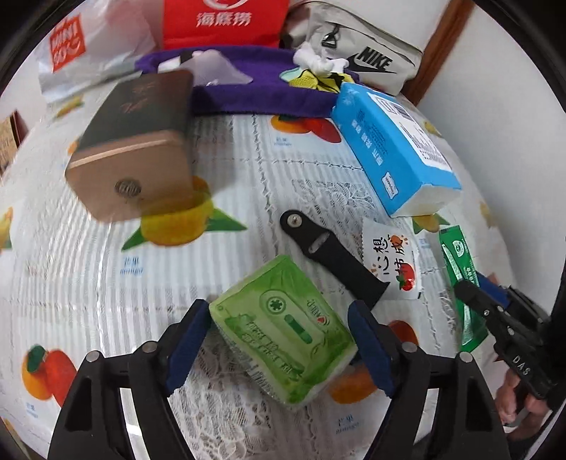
Give me the depth of the surface at (281, 120). Give it in mm. A rough figure will do.
211 millimetres.
Depth ordering question: the surface at (122, 283) in front of the surface at (259, 177) relative to the camera?
Yes
Give the 3D distance separating the surface at (248, 71) and the surface at (259, 177). Give it in mm. A rough figure will do.
I'd say 242 millimetres.
Can you see whether the surface at (248, 71) or the surface at (148, 264) is farther from the camera?
My answer is the surface at (248, 71).
the depth at the surface at (353, 384), in mm? A rough figure will do.
115 millimetres from the camera.
In this photo, does the surface at (367, 70) lie less than 250 millimetres from the point the shot was taken from?
No
